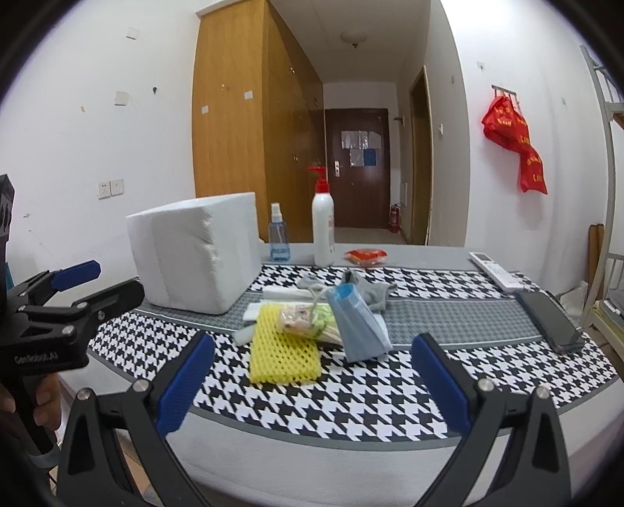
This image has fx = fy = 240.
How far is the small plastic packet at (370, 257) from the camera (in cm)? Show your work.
Real size: about 8.7 cm
Edges: (344, 257), (386, 257)
Size in the image = 386 - 344 = 42 px
Depth = focal length * real size / size in the image = 240 * 8.7 / 42 = 49.7 cm
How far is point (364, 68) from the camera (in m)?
2.393
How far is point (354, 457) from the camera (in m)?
0.129
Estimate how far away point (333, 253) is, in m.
0.470
